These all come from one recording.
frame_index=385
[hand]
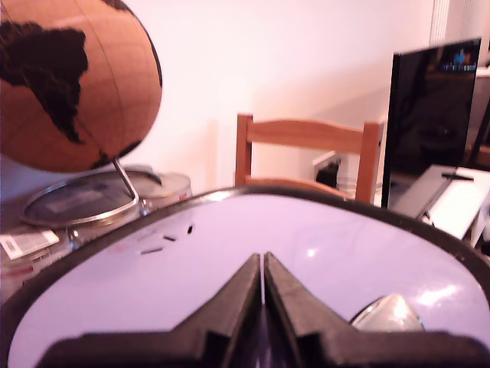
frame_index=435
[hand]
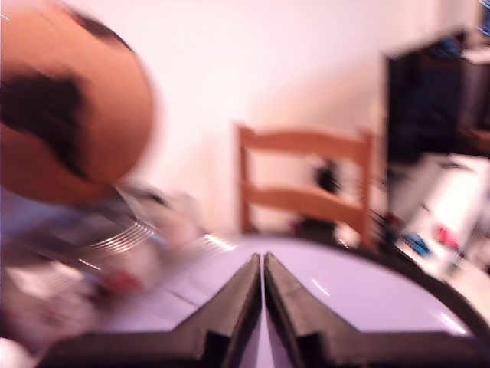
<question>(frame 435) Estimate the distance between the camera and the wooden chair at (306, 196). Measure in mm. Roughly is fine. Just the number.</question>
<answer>844</answer>
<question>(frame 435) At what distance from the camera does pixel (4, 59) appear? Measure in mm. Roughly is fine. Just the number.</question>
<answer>344</answer>
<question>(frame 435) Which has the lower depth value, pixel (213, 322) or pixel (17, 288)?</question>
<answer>pixel (213, 322)</answer>
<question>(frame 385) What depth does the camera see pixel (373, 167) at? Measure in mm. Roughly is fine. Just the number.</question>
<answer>684</answer>
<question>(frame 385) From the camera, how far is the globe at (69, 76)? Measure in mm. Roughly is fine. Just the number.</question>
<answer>375</answer>
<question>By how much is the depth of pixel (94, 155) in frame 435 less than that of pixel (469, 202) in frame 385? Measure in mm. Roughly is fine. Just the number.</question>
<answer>1326</answer>
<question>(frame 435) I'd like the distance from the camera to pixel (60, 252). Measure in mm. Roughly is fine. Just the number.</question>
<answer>509</answer>
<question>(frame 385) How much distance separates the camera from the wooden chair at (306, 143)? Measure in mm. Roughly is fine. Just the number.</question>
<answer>789</answer>
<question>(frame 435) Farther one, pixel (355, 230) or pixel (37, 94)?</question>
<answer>pixel (355, 230)</answer>
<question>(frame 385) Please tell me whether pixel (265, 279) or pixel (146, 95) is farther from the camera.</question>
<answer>pixel (146, 95)</answer>
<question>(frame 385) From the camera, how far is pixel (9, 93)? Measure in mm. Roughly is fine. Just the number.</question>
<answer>365</answer>
